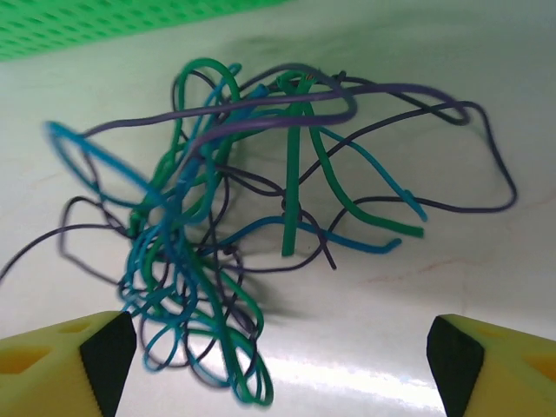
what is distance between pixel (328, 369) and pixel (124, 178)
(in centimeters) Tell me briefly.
The actual distance between pixel (328, 369) and pixel (124, 178) is close to 12.6 cm.
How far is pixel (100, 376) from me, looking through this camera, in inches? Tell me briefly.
Pixel (100, 376) has a depth from the camera of 3.1 in.
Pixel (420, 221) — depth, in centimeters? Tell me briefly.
In camera coordinates, pixel (420, 221) has a depth of 13.1 cm.
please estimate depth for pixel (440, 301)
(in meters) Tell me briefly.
Pixel (440, 301) lies at roughly 0.130 m from the camera.
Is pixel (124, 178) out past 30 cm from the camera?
No.
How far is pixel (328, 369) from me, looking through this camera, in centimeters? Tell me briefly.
Pixel (328, 369) is at a depth of 14.2 cm.
